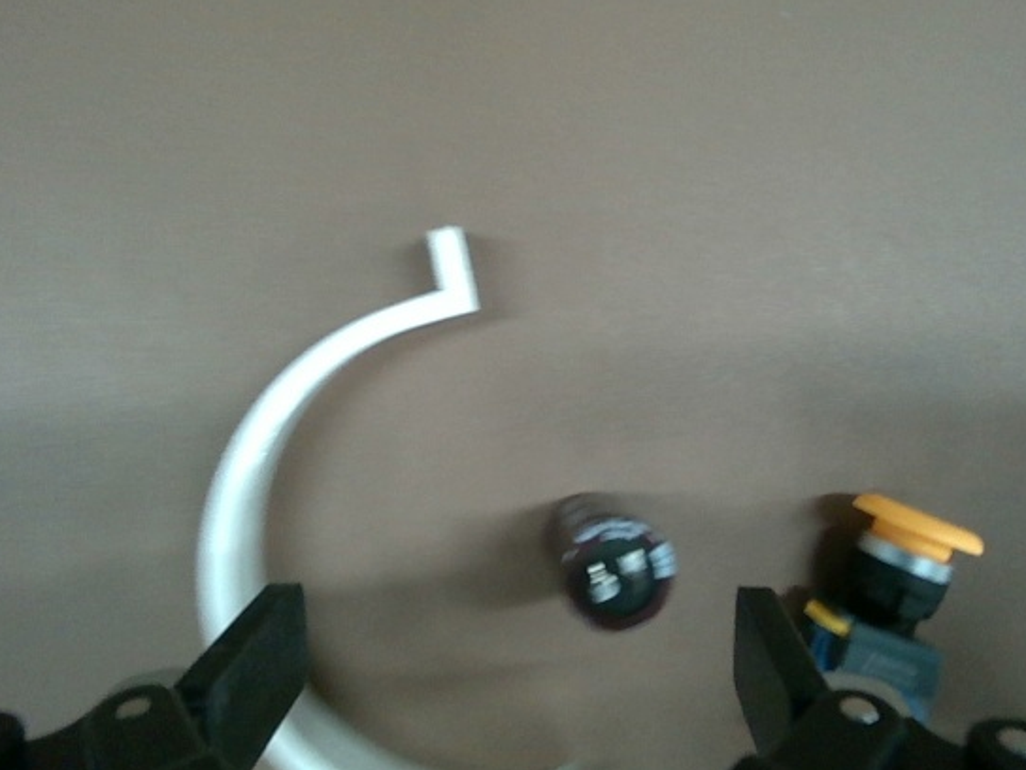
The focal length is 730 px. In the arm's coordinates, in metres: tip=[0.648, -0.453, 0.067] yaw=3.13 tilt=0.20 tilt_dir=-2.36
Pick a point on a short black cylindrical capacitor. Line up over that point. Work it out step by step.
Short black cylindrical capacitor: pixel (617, 561)
Going straight down, the gripper lands at: (504, 561)
Gap right in the image: about 0.026 m
Gap up in the image: about 0.009 m
Image right, in the arm's axes = (cos(yaw), sin(yaw)) = (cos(3.13), sin(3.13)) = (-1.000, 0.012)
Image up, in the arm's axes = (-sin(yaw), cos(yaw)) = (-0.012, -1.000)
Move = gap right * image right + gap up * image up = 0.026 * (-1.000, 0.012) + 0.009 * (-0.012, -1.000) = (-0.026, -0.009) m
New position = tip + move = (0.648, -0.453) + (-0.026, -0.009) = (0.622, -0.462) m
Length of the move = sqrt((-0.026)^2 + (-0.009)^2) = 0.028 m
Lined up already (within 0.02 m)? 0.028 >= 0.02, so no
